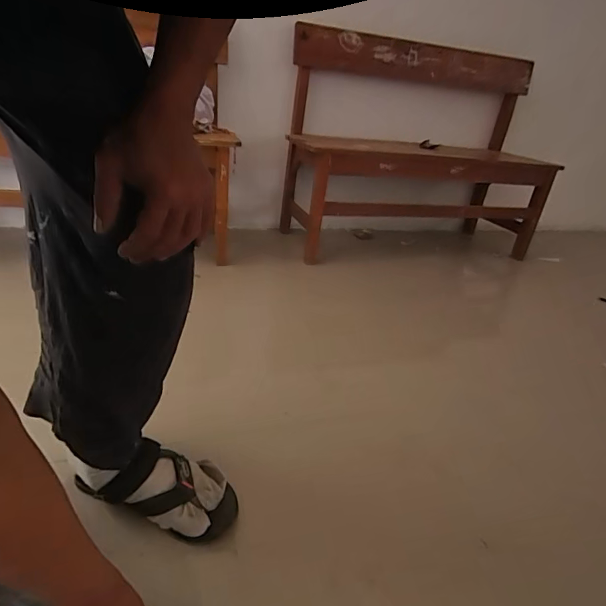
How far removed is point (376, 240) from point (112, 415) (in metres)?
1.552

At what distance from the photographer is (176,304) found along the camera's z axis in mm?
498

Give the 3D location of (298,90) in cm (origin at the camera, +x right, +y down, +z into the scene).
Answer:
(-1.7, -82.4, 159.5)

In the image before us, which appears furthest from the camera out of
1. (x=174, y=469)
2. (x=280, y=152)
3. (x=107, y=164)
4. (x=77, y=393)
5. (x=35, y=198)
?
(x=280, y=152)

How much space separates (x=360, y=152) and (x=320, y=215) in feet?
0.928

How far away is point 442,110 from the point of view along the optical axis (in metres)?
1.814

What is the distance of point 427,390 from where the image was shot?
74.24 inches

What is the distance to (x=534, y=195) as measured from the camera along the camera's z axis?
172.6cm

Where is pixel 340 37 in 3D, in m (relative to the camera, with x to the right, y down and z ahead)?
(0.137, -0.985, 1.523)

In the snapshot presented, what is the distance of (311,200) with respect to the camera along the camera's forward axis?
146.2 cm

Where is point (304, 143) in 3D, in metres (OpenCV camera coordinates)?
(0.006, -0.597, 1.539)

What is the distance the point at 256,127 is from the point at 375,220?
669 millimetres

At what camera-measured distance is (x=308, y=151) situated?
1472mm

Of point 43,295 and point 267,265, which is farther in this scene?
point 267,265

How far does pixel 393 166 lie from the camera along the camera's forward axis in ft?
4.860

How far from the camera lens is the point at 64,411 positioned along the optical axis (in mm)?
552

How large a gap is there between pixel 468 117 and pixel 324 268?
93.4cm

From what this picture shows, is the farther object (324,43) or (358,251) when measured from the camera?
(358,251)

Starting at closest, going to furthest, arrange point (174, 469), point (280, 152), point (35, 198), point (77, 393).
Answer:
point (35, 198), point (77, 393), point (174, 469), point (280, 152)

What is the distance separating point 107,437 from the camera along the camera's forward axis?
55.4cm

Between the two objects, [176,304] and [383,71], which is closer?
[176,304]

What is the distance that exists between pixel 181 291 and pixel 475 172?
5.122 feet

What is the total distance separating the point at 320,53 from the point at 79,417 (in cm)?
151.3
